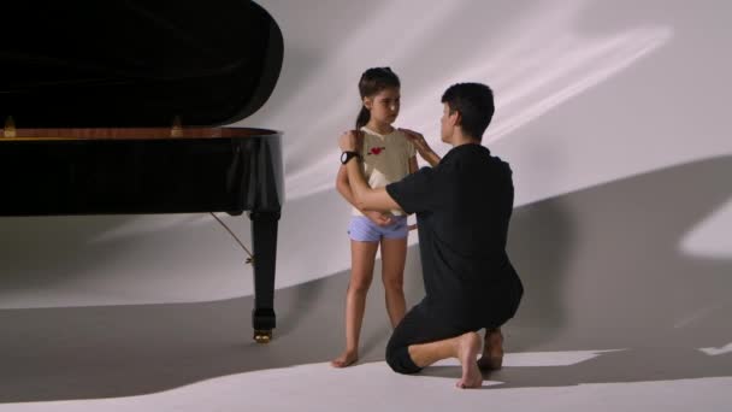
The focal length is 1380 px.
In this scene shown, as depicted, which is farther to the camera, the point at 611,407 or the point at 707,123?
the point at 707,123

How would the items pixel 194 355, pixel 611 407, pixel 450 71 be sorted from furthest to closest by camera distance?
pixel 450 71 → pixel 194 355 → pixel 611 407

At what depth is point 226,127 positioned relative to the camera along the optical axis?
197 inches

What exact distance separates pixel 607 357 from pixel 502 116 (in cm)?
116

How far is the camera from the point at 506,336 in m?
4.45

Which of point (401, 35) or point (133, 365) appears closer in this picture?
point (133, 365)

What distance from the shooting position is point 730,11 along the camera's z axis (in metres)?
4.72

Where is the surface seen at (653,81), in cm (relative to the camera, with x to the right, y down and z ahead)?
(99, -43, 476)

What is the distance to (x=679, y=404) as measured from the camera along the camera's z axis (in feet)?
11.7

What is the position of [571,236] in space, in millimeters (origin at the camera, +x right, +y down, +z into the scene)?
(700, 105, 4719)

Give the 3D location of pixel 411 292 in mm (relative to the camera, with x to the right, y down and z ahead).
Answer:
(163, 311, 4996)

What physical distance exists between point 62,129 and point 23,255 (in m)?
0.90

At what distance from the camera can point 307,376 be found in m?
3.93

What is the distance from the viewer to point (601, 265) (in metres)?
4.68

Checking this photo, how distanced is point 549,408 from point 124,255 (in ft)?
7.95

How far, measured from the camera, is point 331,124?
5395 mm

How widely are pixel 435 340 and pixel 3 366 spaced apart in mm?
1316

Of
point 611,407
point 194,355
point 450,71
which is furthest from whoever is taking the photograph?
point 450,71

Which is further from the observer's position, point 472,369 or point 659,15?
point 659,15

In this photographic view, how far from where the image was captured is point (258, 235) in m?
4.32

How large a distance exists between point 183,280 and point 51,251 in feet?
1.93

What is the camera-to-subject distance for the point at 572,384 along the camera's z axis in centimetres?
379

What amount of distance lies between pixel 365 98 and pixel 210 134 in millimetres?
1082
